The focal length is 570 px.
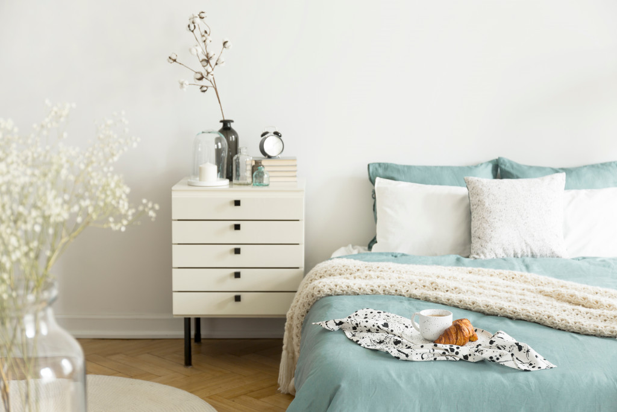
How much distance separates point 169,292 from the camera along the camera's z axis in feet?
10.3

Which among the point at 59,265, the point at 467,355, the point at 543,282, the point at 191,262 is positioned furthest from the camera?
the point at 59,265

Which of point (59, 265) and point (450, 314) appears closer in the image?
point (450, 314)

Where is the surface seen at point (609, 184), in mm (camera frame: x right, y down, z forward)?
(1523, -110, 2869)

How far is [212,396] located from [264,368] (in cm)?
37

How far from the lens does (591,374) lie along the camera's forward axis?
1.40m

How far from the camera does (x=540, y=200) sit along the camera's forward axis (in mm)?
2574

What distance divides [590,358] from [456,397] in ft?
1.30

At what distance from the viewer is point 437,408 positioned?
137 cm

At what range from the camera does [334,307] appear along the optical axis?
1898 millimetres

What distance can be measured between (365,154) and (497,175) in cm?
71

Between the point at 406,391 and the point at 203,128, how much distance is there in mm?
2021

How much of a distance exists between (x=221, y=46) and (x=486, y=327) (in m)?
2.01

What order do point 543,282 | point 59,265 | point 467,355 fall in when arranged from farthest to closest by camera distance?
1. point 59,265
2. point 543,282
3. point 467,355

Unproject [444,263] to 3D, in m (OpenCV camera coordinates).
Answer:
(0.58, 0.24, 2.42)

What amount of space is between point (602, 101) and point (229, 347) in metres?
2.39

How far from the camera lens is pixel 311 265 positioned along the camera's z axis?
315 centimetres

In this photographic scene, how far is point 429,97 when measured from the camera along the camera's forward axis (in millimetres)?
3039

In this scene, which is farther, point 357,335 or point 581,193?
point 581,193

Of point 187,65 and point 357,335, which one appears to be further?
point 187,65

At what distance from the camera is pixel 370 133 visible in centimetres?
305

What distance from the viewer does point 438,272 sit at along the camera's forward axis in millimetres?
2154

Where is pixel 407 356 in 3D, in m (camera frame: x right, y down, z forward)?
(0.25, 0.39, 1.46)
